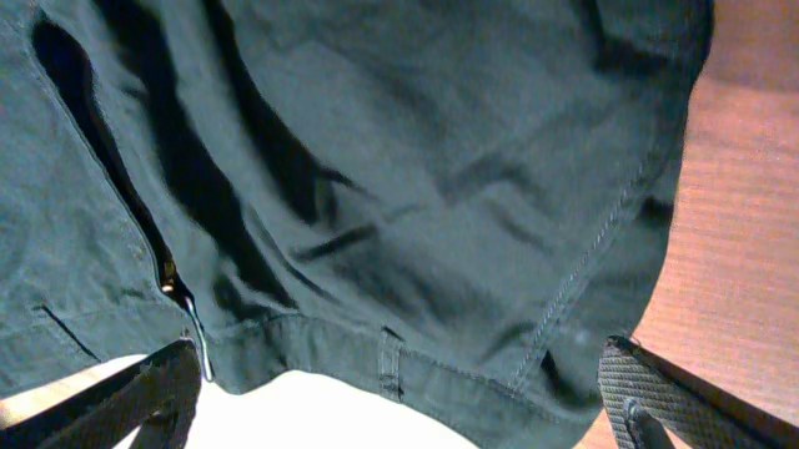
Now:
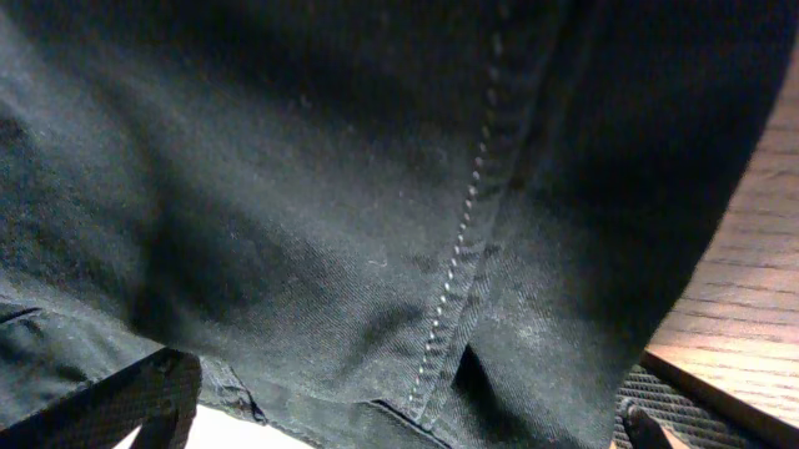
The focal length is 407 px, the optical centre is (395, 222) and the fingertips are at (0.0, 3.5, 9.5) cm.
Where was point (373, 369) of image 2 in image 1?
[503, 354]
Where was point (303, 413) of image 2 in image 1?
[435, 391]
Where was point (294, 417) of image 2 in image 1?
[427, 395]
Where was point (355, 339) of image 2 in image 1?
[493, 338]
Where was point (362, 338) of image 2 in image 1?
[501, 338]
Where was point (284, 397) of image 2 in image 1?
[428, 380]
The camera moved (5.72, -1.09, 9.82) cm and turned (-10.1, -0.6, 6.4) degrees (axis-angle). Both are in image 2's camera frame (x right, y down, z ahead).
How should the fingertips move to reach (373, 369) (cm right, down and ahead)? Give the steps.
Match in image 1: (503, 354)
Lens distortion: small
Without the rotation = (503, 354) rotated by (10.1, 0.6, -6.4) degrees = (513, 266)
Parallax in x = 513 − 373 = 140 px
Pixels from centre = 513 − 395 = 118 px
Depth = (focal length × move right − pixels from centre × move ahead) / parallax = (407 × 5.72 − 118 × 9.82) / 140 = (2328.04 − 1158.76) / 140 = 1169.28 / 140 = 8.4 cm
Right of the camera = (x − centre x) × depth / focal length = (373 − 395) × 8.4 / 407 = -0.5 cm
Down from the camera = (y − centre y) × depth / focal length = (369 − 222) × 8.4 / 407 = 3.0 cm
Offset = (right, down, depth) − fingertips = (-0.5, 3.0, 8.4) − (0.0, 3.5, 9.5) = (-0.5, -0.5, -1.1) cm
Is that point where the fingertips would close? yes
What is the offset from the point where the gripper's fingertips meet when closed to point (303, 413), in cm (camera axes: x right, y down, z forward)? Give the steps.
Match in image 1: (435, 391)
Lens distortion: small
Without the rotation = (435, 391) rotated by (10.1, 0.6, -6.4) degrees = (451, 307)
Parallax in x = 451 − 303 = 148 px
Pixels from centre = 451 − 395 = 56 px
Depth = (focal length × move right − pixels from centre × move ahead) / parallax = (407 × 5.72 − 56 × 9.82) / 148 = (2328.04 − 549.92) / 148 = 1778.12 / 148 = 12.0 cm
Right of the camera = (x − centre x) × depth / focal length = (303 − 395) × 12.0 / 407 = -2.7 cm
Down from the camera = (y − centre y) × depth / focal length = (413 − 222) × 12.0 / 407 = 5.6 cm
Offset = (right, down, depth) − fingertips = (-2.7, 5.6, 12.0) − (0.0, 3.5, 9.5) = (-2.7, 2.1, 2.5) cm
Is that point where the fingertips would close? no
